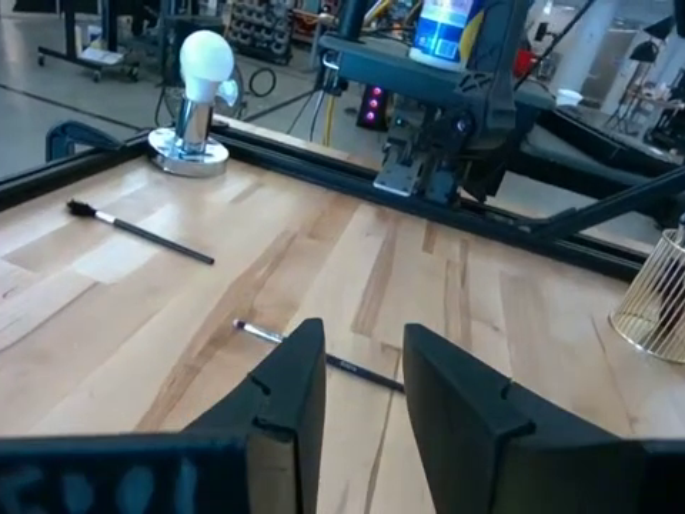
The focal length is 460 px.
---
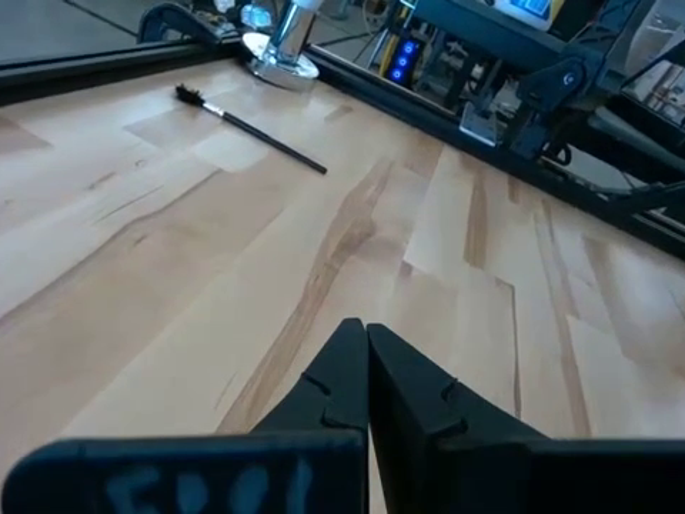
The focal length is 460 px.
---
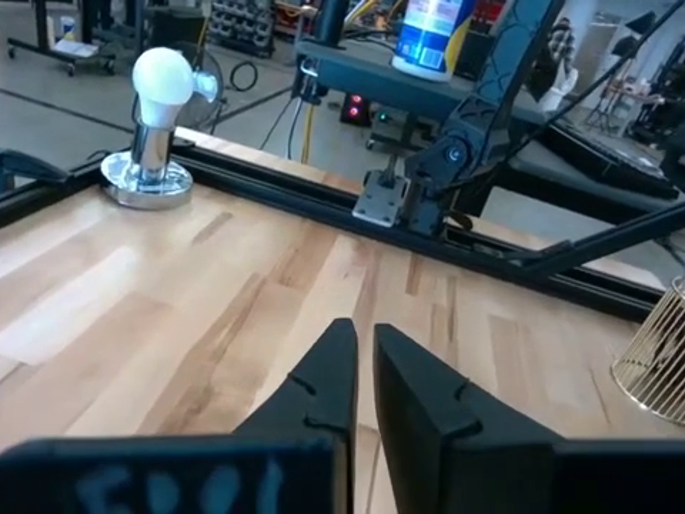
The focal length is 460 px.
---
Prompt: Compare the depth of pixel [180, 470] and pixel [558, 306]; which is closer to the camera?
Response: pixel [180, 470]

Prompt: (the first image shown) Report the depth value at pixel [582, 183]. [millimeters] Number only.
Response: 844

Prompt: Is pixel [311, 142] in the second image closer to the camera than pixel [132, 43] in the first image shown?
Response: yep

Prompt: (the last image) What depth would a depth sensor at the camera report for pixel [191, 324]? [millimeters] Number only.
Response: 352

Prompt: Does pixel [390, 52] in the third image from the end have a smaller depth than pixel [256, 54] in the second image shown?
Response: nope

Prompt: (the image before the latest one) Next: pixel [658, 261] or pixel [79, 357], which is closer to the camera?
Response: pixel [79, 357]

